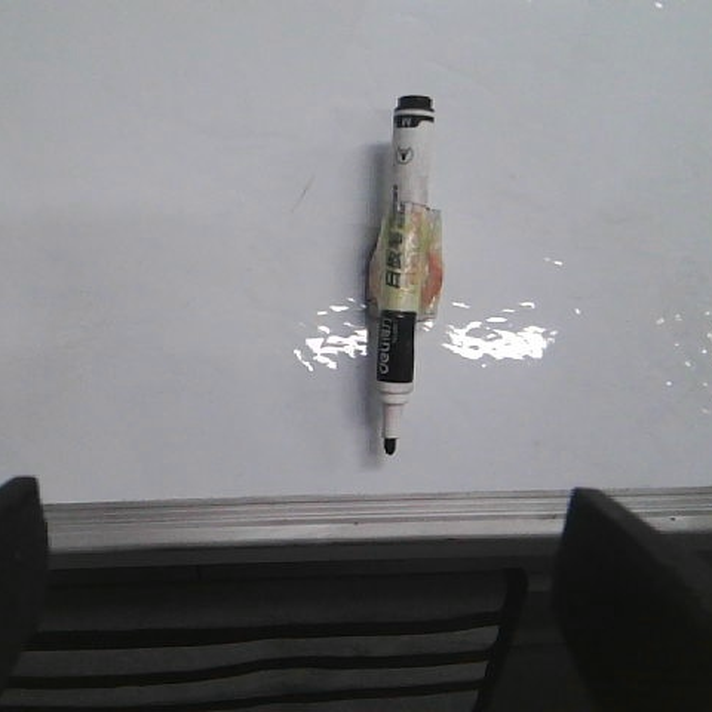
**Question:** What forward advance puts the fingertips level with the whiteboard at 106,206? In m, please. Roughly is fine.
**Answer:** 0.19 metres

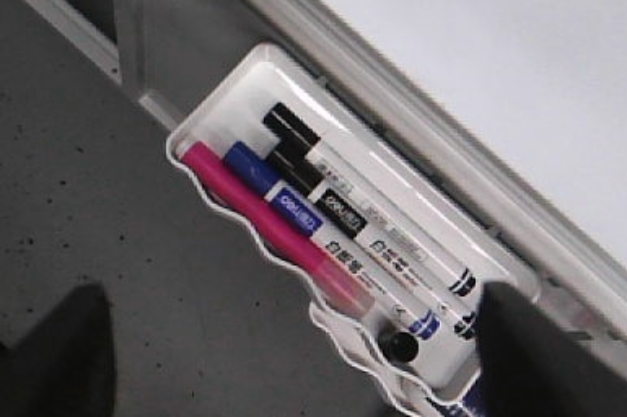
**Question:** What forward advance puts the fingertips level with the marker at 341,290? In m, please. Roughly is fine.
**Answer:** 0.26 metres

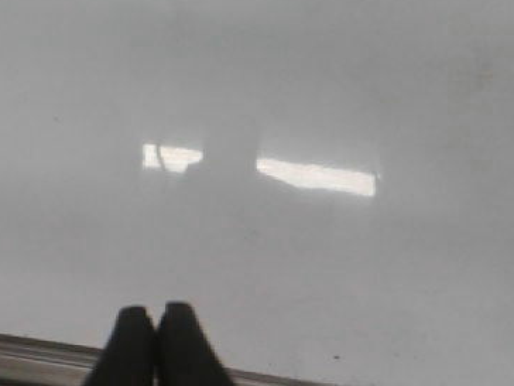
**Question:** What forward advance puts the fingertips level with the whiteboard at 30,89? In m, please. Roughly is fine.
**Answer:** 0.17 metres

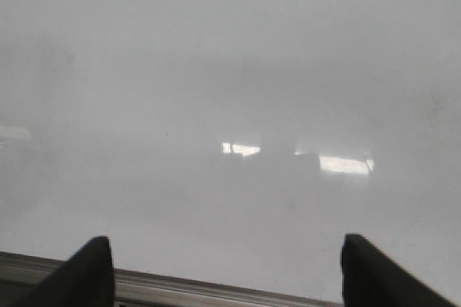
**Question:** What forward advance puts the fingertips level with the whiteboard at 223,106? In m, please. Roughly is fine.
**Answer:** 0.17 metres

